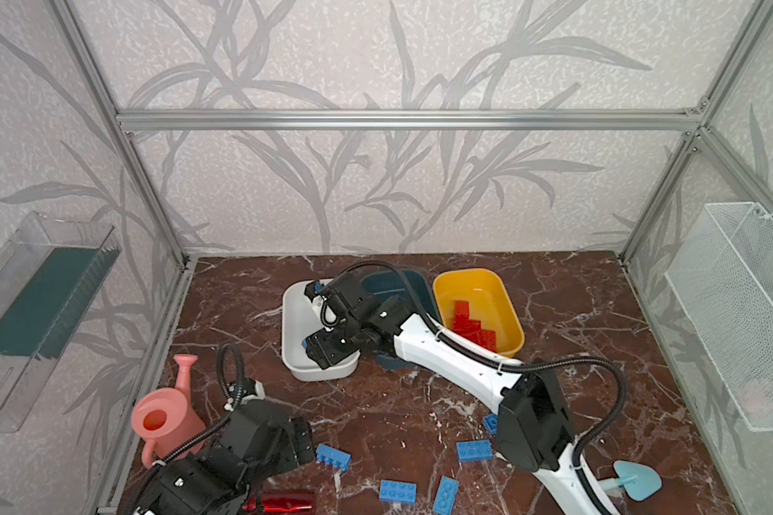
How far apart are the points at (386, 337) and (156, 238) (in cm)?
77.3
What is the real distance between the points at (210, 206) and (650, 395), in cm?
108.2
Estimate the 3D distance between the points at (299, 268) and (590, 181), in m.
0.74
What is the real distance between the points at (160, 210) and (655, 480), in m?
1.19
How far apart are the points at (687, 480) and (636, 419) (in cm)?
13.2
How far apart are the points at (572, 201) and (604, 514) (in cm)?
76.8
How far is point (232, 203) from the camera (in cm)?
114.2
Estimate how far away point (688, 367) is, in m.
1.05
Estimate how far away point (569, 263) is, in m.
1.23
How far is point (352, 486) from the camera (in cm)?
86.1
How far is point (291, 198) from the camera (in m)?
1.14
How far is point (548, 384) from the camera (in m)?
0.58
